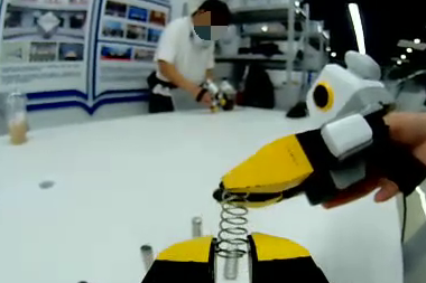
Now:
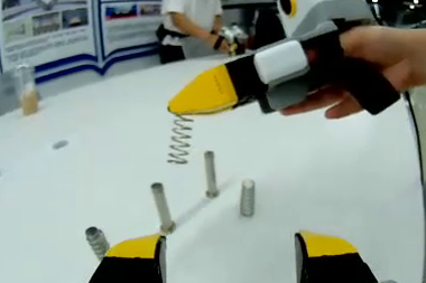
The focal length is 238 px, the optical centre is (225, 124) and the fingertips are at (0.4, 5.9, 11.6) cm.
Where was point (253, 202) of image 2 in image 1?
[236, 268]
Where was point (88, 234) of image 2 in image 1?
out of view
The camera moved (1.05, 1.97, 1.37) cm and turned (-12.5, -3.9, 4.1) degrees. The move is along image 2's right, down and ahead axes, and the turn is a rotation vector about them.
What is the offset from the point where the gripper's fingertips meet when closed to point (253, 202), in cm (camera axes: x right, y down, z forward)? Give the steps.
In image 1: (236, 268)
Lens distortion: too large to triangulate
Depth ≈ 25.5 cm
Right of the camera ≈ 3.0 cm
Down from the camera ≈ 8.7 cm
Offset = (right, down, depth) − fingertips = (3.0, 8.7, 25.5) − (0.4, 5.9, 11.6) = (2.6, 2.8, 13.9) cm
Between the fingers? no
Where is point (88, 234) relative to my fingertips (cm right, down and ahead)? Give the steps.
In image 1: out of view, so can't triangulate
Depth ≈ 14.6 cm
Right of the camera ≈ -10.6 cm
Down from the camera ≈ 8.4 cm
Offset = (right, down, depth) − fingertips = (-10.6, 8.4, 14.6) − (0.4, 5.9, 11.6) = (-11.0, 2.5, 3.0) cm
Between the fingers? no
